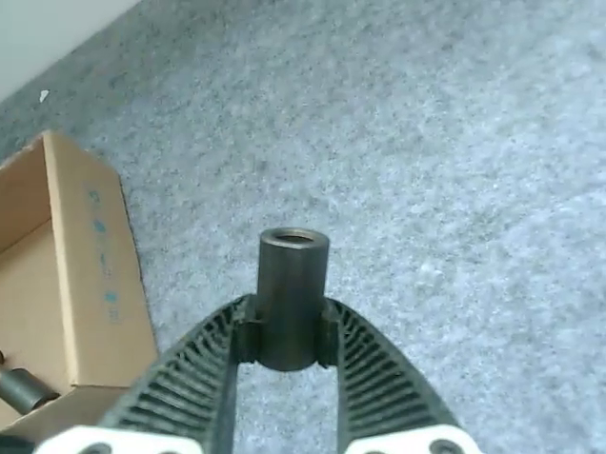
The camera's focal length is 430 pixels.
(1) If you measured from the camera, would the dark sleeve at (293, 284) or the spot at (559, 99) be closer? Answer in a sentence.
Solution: Depth-wise, of the dark sleeve at (293, 284) and the spot at (559, 99), the nearer is the dark sleeve at (293, 284).
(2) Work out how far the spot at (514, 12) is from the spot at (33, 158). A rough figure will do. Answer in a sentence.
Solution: The distance of the spot at (514, 12) from the spot at (33, 158) is about 272 mm.
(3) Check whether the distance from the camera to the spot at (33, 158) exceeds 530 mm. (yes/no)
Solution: no
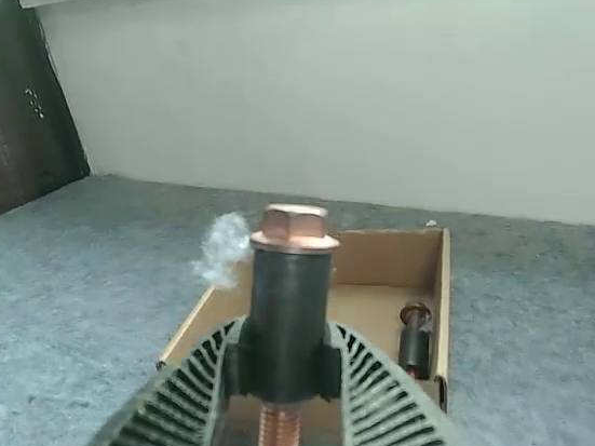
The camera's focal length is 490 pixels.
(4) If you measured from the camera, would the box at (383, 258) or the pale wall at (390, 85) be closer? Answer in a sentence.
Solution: Depth-wise, of the box at (383, 258) and the pale wall at (390, 85), the nearer is the box.
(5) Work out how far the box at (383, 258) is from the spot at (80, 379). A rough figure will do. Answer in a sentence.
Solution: The distance of the box at (383, 258) from the spot at (80, 379) is about 230 mm.
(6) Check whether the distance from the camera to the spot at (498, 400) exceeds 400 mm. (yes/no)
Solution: no
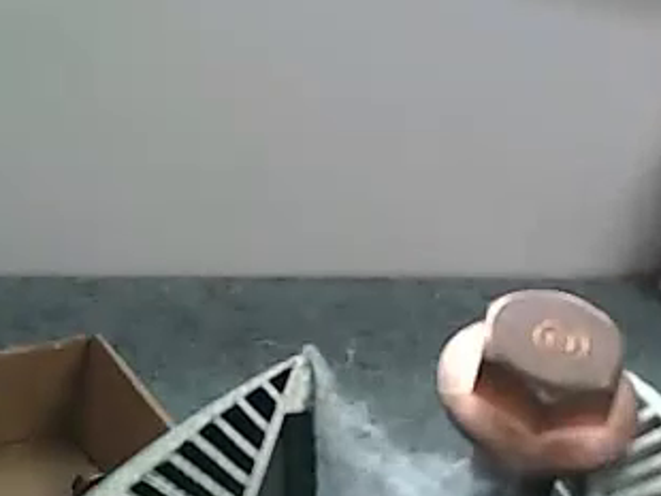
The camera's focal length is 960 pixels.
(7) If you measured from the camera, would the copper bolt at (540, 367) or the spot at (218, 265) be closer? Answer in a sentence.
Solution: Depth-wise, of the copper bolt at (540, 367) and the spot at (218, 265), the nearer is the copper bolt at (540, 367).
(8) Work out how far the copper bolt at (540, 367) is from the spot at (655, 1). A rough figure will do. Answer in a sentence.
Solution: The distance of the copper bolt at (540, 367) from the spot at (655, 1) is about 567 mm.
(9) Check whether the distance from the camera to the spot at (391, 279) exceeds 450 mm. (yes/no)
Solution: yes
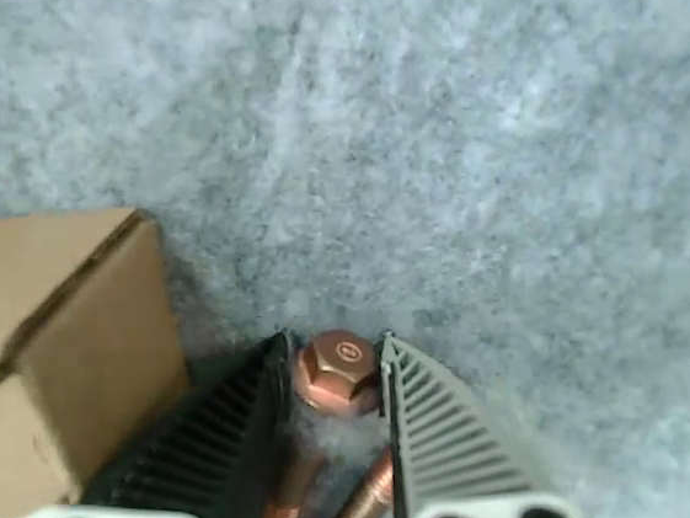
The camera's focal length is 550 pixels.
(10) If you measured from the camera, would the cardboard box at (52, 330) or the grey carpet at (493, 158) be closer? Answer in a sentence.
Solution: Depth-wise, of the cardboard box at (52, 330) and the grey carpet at (493, 158), the nearer is the cardboard box.
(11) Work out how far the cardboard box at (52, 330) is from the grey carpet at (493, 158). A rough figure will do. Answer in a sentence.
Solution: The distance of the cardboard box at (52, 330) from the grey carpet at (493, 158) is about 80 mm.
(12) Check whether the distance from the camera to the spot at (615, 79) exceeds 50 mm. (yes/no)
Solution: yes
